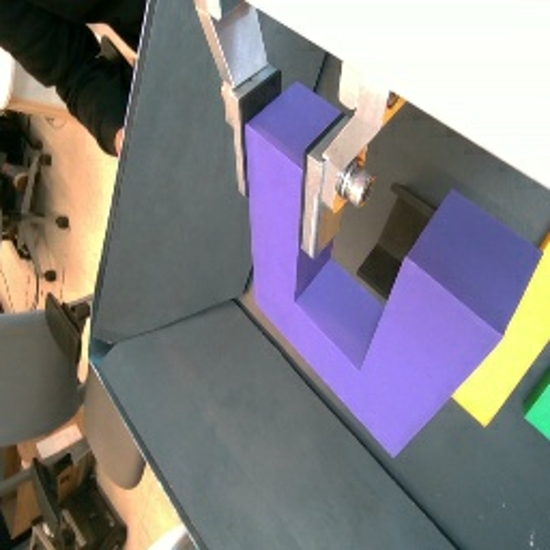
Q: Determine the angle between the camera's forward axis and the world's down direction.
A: 33 deg
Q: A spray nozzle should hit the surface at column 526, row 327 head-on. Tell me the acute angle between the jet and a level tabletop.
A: 90 deg
